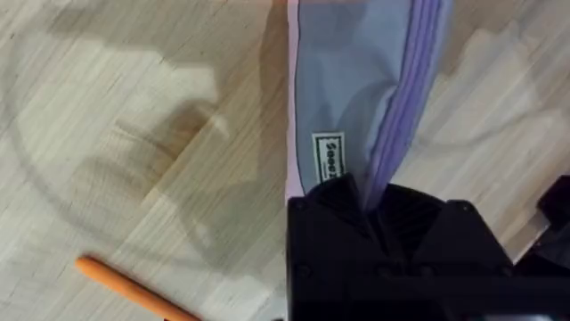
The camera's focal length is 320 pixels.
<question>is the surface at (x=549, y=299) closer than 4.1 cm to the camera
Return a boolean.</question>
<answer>False</answer>
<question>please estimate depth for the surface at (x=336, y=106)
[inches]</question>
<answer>Approx. 7.4 in</answer>
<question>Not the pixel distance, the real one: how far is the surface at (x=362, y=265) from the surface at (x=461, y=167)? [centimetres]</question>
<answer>Approx. 23.0 cm</answer>
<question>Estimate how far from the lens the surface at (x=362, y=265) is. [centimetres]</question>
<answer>Approx. 12.7 cm</answer>
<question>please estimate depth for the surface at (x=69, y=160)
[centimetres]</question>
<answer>Approx. 21.7 cm</answer>
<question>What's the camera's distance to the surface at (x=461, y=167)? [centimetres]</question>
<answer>Approx. 30.7 cm</answer>
